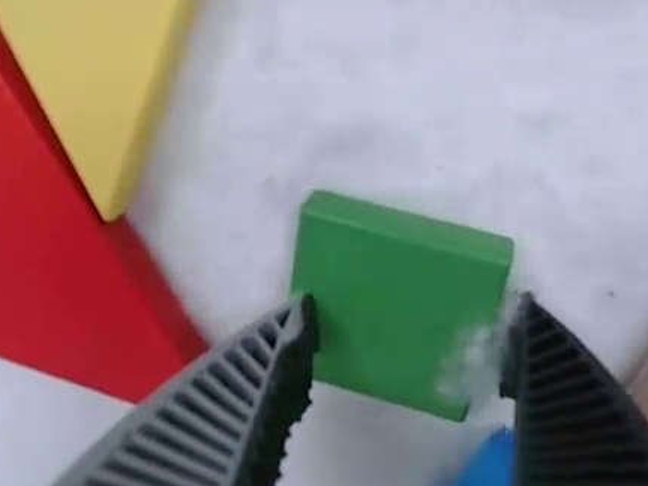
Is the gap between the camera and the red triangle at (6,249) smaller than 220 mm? yes
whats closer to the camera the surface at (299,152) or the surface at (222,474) the surface at (222,474)
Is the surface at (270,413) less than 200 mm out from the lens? yes
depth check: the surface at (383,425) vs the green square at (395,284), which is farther the surface at (383,425)
